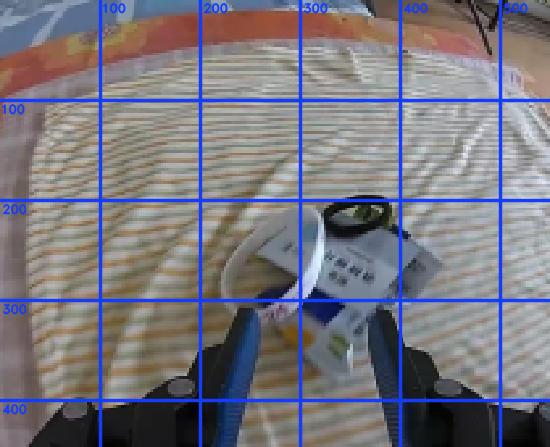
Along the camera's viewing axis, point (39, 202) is 22 cm out.
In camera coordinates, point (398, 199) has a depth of 25 cm.
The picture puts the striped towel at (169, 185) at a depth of 24 cm.
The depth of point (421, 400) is 7 cm.
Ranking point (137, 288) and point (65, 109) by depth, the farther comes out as point (65, 109).
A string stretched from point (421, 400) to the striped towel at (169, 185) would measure 21 cm.
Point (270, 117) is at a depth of 29 cm.
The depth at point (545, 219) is 27 cm.
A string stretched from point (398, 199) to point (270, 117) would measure 12 cm.
